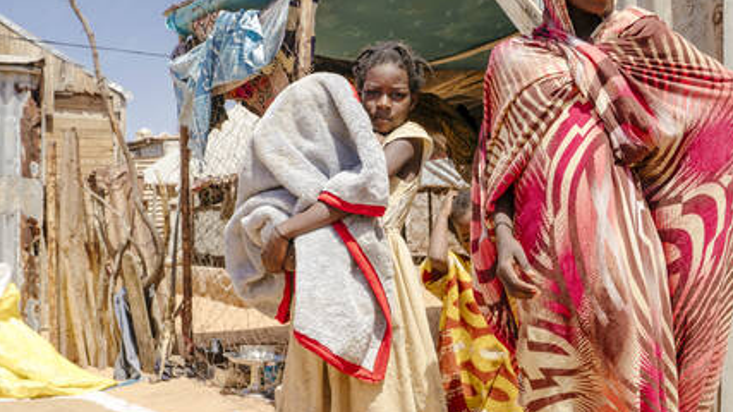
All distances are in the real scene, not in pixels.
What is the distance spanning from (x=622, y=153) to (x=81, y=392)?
5.17 meters

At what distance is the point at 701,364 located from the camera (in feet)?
5.09

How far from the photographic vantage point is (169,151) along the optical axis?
778 inches

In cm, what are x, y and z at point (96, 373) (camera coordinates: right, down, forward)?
(-249, 154, 625)

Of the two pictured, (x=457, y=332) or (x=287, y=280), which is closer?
(x=287, y=280)

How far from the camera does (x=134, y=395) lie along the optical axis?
545 centimetres

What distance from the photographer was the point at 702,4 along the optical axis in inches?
90.4

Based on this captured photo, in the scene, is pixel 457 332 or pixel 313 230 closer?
pixel 313 230

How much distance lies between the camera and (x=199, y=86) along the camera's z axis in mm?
5454

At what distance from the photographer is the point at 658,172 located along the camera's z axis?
1.59 metres

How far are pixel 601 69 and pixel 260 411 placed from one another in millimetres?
4022

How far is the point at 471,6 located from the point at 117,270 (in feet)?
12.8

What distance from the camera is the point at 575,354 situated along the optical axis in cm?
149

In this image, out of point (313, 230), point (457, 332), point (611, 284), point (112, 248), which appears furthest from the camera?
point (112, 248)

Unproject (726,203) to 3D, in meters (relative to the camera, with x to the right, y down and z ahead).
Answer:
(0.81, -0.01, 1.57)

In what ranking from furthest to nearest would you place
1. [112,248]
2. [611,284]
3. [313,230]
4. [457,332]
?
[112,248] > [457,332] > [313,230] > [611,284]

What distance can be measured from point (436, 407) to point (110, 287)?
4.80 m

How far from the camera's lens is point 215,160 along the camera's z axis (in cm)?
1203

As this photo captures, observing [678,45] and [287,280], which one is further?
[287,280]

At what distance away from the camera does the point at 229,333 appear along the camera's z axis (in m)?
8.81

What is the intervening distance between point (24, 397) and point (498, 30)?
4.95 m

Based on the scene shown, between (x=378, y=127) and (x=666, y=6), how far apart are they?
3.58ft

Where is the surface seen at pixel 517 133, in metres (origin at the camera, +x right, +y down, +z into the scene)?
(0.35, -0.17, 1.62)
